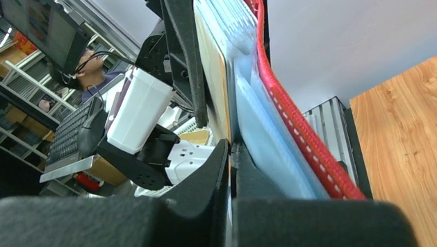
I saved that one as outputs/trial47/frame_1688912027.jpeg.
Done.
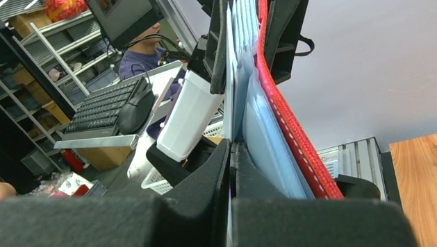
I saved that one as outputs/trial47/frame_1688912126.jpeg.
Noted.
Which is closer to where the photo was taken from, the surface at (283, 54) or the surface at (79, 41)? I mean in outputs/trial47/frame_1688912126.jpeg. The surface at (283, 54)
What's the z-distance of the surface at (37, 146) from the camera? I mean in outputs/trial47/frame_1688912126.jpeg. Around 447.9 centimeters
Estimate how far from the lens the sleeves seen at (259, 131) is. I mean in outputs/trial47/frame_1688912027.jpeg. Around 10.9 centimeters
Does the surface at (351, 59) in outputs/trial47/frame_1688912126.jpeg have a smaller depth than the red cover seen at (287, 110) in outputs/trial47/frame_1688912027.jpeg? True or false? False
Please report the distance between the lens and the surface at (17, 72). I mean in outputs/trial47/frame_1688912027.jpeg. Around 383.2 centimeters
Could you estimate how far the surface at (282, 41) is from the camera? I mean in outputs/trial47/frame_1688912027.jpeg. Around 65.1 centimeters
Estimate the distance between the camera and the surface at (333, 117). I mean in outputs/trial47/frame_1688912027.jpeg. Around 67.7 centimeters
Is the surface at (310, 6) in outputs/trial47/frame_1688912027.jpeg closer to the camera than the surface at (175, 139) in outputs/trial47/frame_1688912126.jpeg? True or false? False
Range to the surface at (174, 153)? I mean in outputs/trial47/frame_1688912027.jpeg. Around 50.2 centimeters
